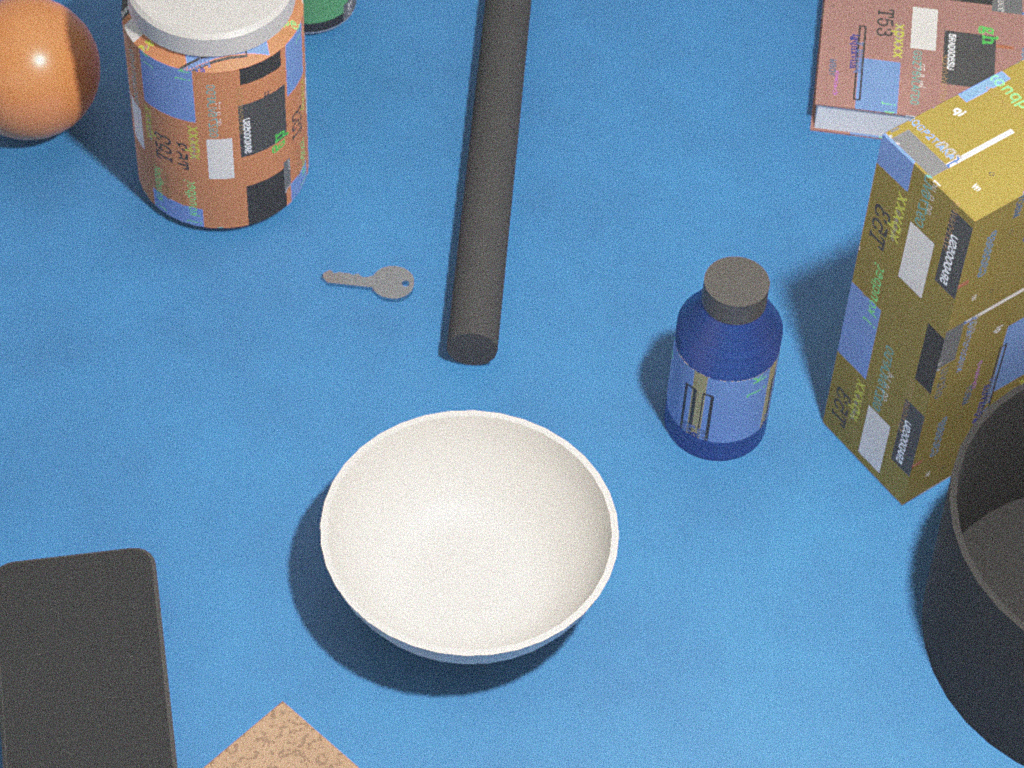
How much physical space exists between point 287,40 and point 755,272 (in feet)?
0.833

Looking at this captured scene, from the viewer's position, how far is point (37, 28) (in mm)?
1373

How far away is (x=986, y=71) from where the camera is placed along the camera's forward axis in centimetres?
145.1

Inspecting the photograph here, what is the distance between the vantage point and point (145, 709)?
1.207 meters

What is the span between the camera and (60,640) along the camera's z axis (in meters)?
1.227

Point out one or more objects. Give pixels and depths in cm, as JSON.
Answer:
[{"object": "bowl", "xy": [469, 536], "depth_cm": 127.5}, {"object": "bottle", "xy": [724, 363], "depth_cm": 125.4}]

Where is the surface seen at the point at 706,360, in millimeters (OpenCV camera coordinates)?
(89, -11, 1256)

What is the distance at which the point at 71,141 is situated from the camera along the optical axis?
142.5cm

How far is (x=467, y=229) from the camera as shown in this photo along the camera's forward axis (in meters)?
1.367

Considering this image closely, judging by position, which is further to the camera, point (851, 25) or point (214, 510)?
point (851, 25)

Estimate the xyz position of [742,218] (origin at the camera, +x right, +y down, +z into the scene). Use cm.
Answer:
(11.9, -8.5, 140.8)

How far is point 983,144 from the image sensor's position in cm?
116.5

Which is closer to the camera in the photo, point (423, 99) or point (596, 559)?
point (596, 559)

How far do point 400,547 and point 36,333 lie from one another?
222 millimetres

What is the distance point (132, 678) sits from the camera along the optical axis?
3.990 feet

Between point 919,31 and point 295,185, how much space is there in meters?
0.349

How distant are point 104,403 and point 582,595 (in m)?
0.260

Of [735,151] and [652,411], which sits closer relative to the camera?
[652,411]
